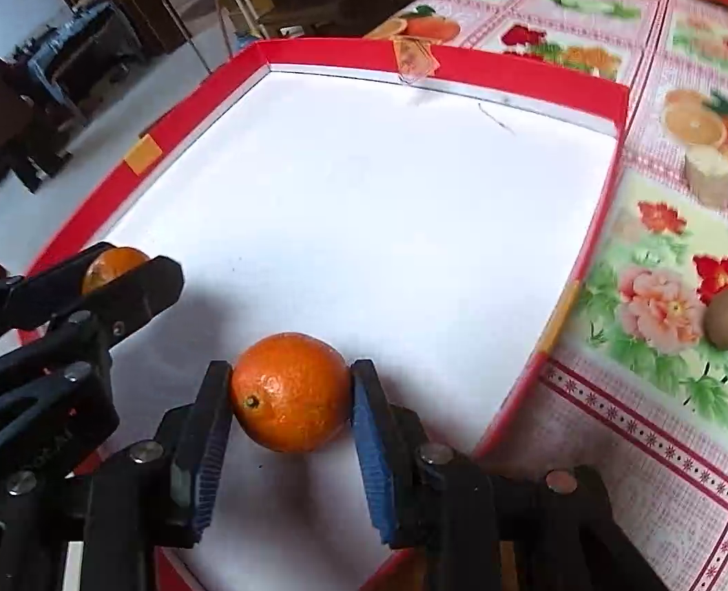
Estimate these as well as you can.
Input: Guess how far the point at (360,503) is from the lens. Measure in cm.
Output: 11.5 cm.
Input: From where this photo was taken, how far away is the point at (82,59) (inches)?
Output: 102.6 in.
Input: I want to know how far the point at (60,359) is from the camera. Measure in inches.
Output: 3.6 in.
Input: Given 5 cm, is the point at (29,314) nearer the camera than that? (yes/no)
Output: No.
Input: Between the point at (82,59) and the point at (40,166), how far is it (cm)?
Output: 118.3 cm.
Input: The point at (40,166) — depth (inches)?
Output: 88.5 in.
